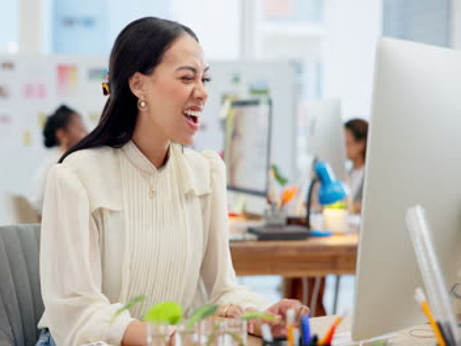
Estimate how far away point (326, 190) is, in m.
2.84
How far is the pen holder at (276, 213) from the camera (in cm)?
279.5
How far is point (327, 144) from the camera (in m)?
3.46
